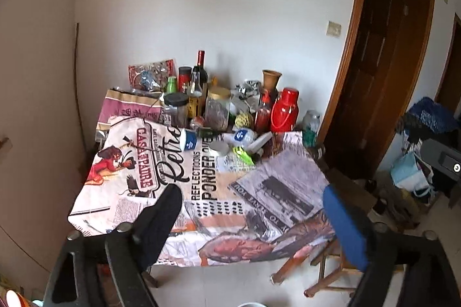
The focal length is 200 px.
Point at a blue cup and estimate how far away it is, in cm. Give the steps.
Pixel: (187, 136)
Opposite edges: (188, 129), (188, 150)
Size in pixels = 150 − 129 = 21 px
Real size ≈ 6.7 cm
Distance = focal length × real size ÷ size in pixels = 200 × 6.7 ÷ 21 = 63.8 cm
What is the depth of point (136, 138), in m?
0.593
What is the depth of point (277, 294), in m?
0.820
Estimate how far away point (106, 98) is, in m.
0.621
